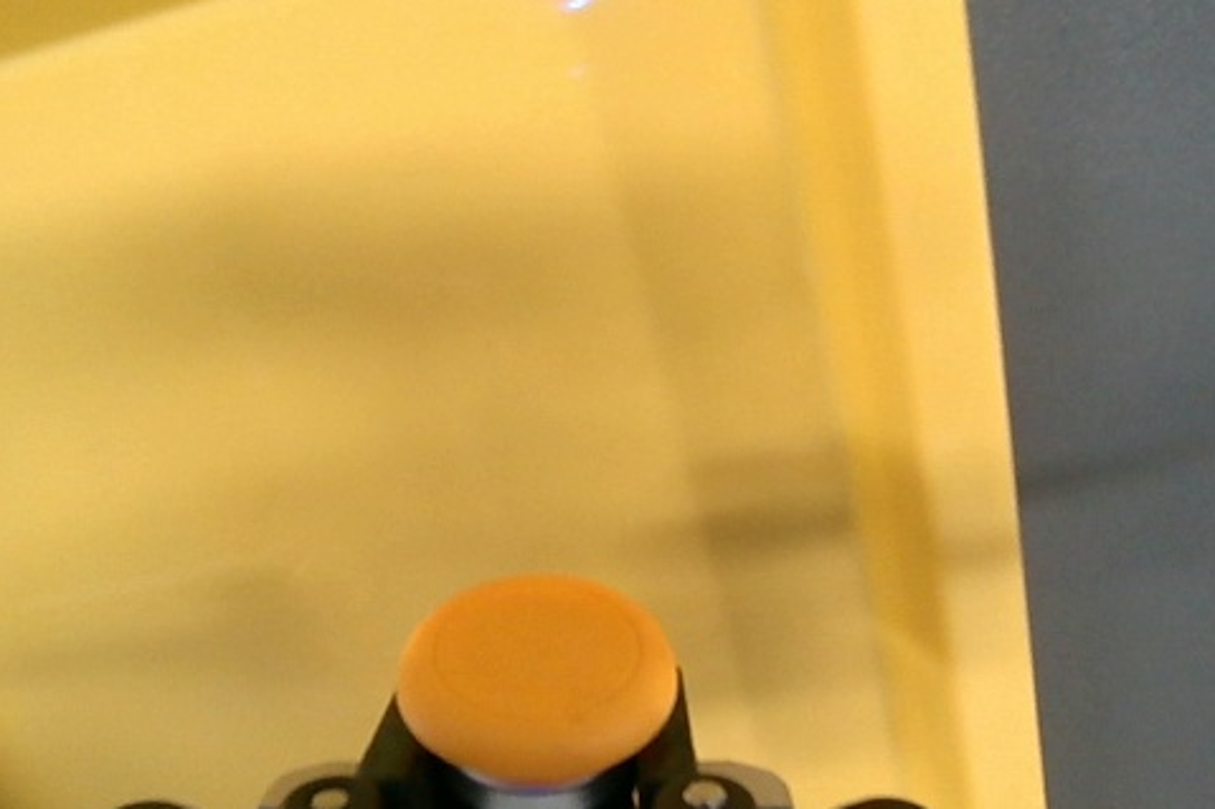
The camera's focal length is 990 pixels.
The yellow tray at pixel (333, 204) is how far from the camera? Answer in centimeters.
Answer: 17.3 centimeters
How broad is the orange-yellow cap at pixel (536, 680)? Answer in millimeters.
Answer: 38 millimeters
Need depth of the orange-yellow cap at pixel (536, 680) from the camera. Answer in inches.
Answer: 5.2 inches
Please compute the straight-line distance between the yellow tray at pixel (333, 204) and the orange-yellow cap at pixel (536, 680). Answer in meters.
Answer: 0.091 meters
